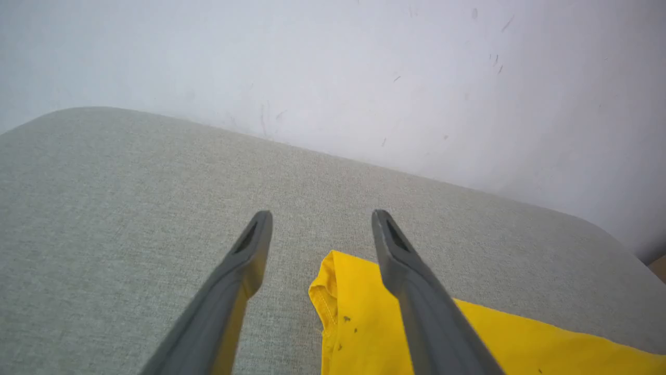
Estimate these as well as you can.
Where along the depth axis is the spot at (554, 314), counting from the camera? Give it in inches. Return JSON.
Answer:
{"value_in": 10.2}
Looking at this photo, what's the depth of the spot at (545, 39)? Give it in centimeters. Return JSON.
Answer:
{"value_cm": 43.9}
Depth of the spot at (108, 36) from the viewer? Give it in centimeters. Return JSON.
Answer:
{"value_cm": 45.5}
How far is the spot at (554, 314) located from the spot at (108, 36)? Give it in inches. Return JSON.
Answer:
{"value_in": 31.0}
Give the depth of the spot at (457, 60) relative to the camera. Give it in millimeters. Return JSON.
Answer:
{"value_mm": 467}
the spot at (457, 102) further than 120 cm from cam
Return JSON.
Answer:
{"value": false}
